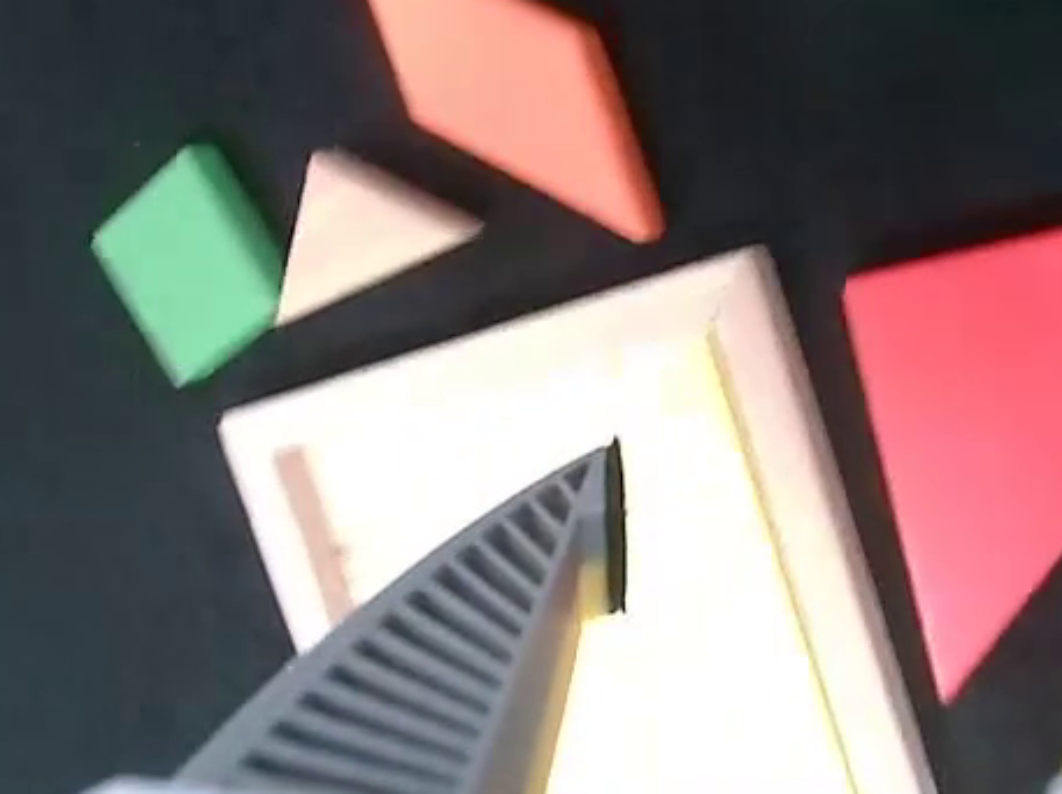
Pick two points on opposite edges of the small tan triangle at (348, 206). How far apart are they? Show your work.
Physical span ≈ 2.6 cm
Opposite edges: (323, 151), (382, 280)
Span in the image = √((382 - 323)² + (280 - 151)²) = 142 px
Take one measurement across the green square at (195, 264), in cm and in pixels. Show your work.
Physical span ≈ 3.8 cm
Opposite edges: (143, 186), (248, 345)
Span in the image = √((248 - 143)² + (345 - 186)²) = 191 px
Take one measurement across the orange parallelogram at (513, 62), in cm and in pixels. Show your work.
Physical span ≈ 2.9 cm
Opposite edges: (466, 149), (545, 5)
Span in the image = √((545 - 466)² + (149 - 5)²) = 164 px
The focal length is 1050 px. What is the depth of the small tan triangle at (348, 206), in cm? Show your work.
Distance from the camera = focal length · physical span / span in the image = 1050 · 2.6 / 142 = 19.2 cm
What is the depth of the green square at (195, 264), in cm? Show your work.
Distance from the camera = focal length · physical span / span in the image = 1050 · 3.8 / 191 = 20.9 cm
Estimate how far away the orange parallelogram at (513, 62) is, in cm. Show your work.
Distance from the camera = focal length · physical span / span in the image = 1050 · 2.9 / 164 = 18.6 cm
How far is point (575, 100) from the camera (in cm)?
17.6
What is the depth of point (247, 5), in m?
0.206
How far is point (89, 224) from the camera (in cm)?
23.3
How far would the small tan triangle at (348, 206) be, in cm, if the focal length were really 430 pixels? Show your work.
Distance from the camera = focal length · physical span / span in the image = 430 · 2.6 / 142 = 7.9 cm
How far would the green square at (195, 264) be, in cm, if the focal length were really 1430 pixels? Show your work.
Distance from the camera = focal length · physical span / span in the image = 1430 · 3.8 / 191 = 28.5 cm
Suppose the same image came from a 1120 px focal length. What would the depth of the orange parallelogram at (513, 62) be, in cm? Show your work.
Distance from the camera = focal length · physical span / span in the image = 1120 · 2.9 / 164 = 19.8 cm
